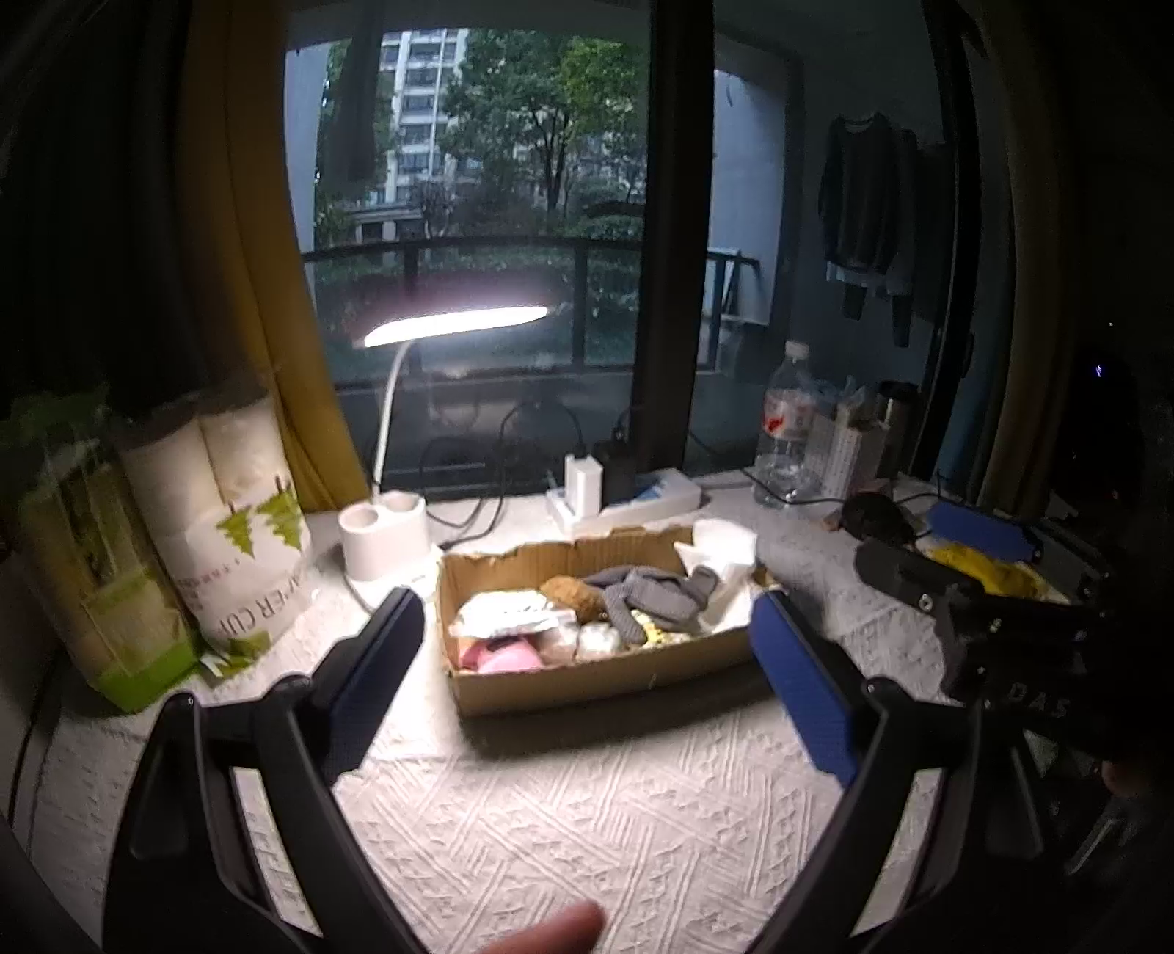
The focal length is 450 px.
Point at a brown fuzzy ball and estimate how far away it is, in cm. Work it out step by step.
Location: (572, 592)
Edge pixels: (550, 578), (601, 614)
Apparent size = √((601 − 550)² + (614 − 578)²) = 62 px
Actual size ≈ 5.0 cm
Distance = focal length × actual size / apparent size = 450 × 5.0 / 62 = 36.3 cm
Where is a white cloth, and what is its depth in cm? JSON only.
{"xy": [723, 550], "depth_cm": 36.2}
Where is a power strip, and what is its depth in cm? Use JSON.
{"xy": [632, 498], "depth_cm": 53.4}
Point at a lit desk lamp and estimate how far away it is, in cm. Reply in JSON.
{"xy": [384, 524], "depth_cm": 38.7}
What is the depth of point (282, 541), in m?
0.316
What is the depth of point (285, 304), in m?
0.346
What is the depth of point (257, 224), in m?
0.288
